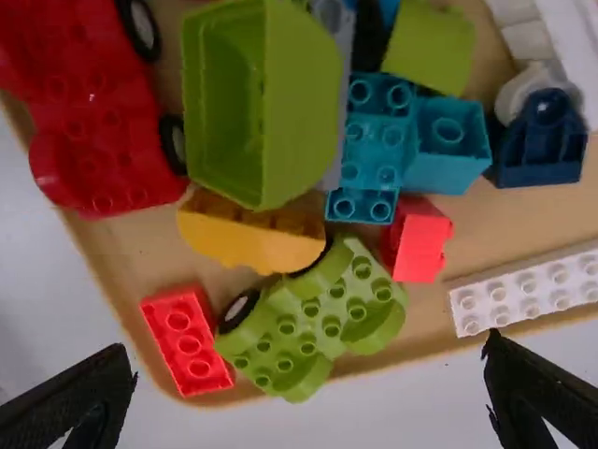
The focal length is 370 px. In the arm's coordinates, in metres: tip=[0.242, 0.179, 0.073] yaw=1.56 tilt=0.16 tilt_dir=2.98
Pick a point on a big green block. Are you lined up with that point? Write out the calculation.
Big green block: pixel (299, 104)
Spot straight below the gripper: (304, 259)
Gap right in the picture ≈ -0.002 m
Gap up in the picture ≈ 0.065 m
Picture right, in the arm's axes = (cos(yaw), sin(yaw)) = (cos(1.56), sin(1.56)) = (0.011, 1.000)
Picture up, in the arm's axes = (-sin(yaw), cos(yaw)) = (-1.000, 0.011)
Move = gap right · picture right + gap up · picture up = -0.002 · (0.011, 1.000) + 0.065 · (-1.000, 0.011) = (-0.065, -0.001) m
Goal = tip + move = (0.242, 0.179) + (-0.065, -0.001) = (0.177, 0.178) m
Length of the move = √((-0.065)² + (-0.001)²) = 0.065 m
Lined up (within 0.02 m)? 0.065 ≥ 0.02, so no
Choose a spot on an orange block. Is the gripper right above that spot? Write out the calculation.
Orange block: pixel (248, 239)
Spot straight below the gripper: (304, 259)
Gap right in the picture ≈ -0.024 m
Gap up in the picture ≈ 0.010 m
Picture right, in the arm's axes = (cos(yaw), sin(yaw)) = (cos(1.56), sin(1.56)) = (0.011, 1.000)
Picture up, in the arm's axes = (-sin(yaw), cos(yaw)) = (-1.000, 0.011)
Move = gap right · picture right + gap up · picture up = -0.024 · (0.011, 1.000) + 0.010 · (-1.000, 0.011) = (-0.010, -0.024) m
Goal = tip + move = (0.242, 0.179) + (-0.010, -0.024) = (0.232, 0.155) m
Length of the move = √((-0.010)² + (-0.024)²) = 0.026 m
Lined up (within 0.02 m)? 0.026 ≥ 0.02, so no
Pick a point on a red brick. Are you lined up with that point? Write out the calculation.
Red brick: pixel (187, 340)
Spot straight below the gripper: (304, 259)
Gap right in the picture ≈ -0.065 m
Gap up in the picture ≈ -0.059 m
Picture right, in the arm's axes = (cos(yaw), sin(yaw)) = (cos(1.56), sin(1.56)) = (0.011, 1.000)
Picture up, in the arm's axes = (-sin(yaw), cos(yaw)) = (-1.000, 0.011)
Move = gap right · picture right + gap up · picture up = -0.065 · (0.011, 1.000) + (-0.059) · (-1.000, 0.011) = (0.058, -0.066) m
Goal = tip + move = (0.242, 0.179) + (0.058, -0.066) = (0.300, 0.113) m
Length of the move = √(0.058² + (-0.066)²) = 0.088 m
Lined up (within 0.02 m)? 0.088 ≥ 0.02, so no
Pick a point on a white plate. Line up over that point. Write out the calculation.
White plate: pixel (527, 285)
Spot straight below the gripper: (304, 259)
Gap right in the picture ≈ 0.120 m
Gap up in the picture ≈ -0.027 m
Picture right, in the arm's axes = (cos(yaw), sin(yaw)) = (cos(1.56), sin(1.56)) = (0.011, 1.000)
Picture up, in the arm's axes = (-sin(yaw), cos(yaw)) = (-1.000, 0.011)
Move = gap right · picture right + gap up · picture up = 0.120 · (0.011, 1.000) + (-0.027) · (-1.000, 0.011) = (0.028, 0.120) m
Goal = tip + move = (0.242, 0.179) + (0.028, 0.120) = (0.270, 0.299) m
Length of the move = √(0.028² + 0.120²) = 0.123 m
Lined up before the move (within 0.02 m)? 0.123 ≥ 0.02, so no
